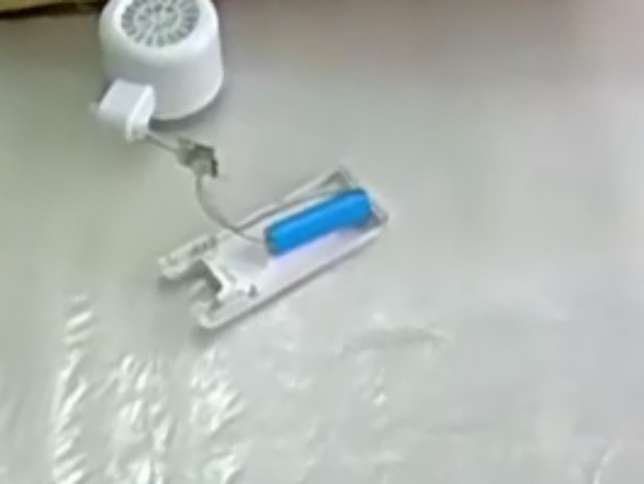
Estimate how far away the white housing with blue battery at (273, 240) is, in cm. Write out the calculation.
Edge pixels: (196, 319), (387, 216)
Physical span: about 9.7 cm
Apparent span = sqrt((387 - 196)^2 + (319 - 216)^2) = 217 px
Focal length: about 1350 px
Depth = focal length * physical span / apparent span = 1350 * 9.7 / 217 = 60.3 cm
